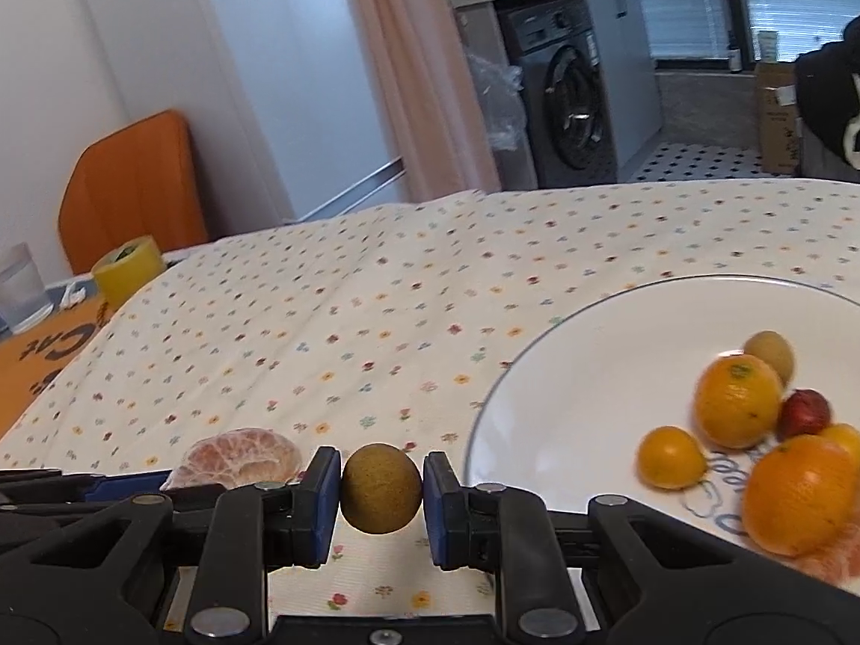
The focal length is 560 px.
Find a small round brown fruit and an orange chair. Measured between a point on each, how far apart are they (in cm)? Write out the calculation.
Small round brown fruit: at (381, 497), depth ≈ 11.9 cm
Orange chair: at (131, 187), depth ≈ 113.4 cm
Gap across the image ≈ 67.6 cm
Depth gap = 113.4 − 11.9 = 101.5 cm
Straight-line distance = √(gap across the image² + depth gap²) = √(67.6² + 101.5²) = 122.0 cm
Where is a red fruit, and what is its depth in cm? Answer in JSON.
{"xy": [804, 415], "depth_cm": 17.2}
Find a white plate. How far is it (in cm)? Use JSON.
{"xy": [557, 359], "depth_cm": 23.8}
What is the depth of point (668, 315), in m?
0.240
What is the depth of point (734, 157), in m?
2.067
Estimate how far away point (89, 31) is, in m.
1.120
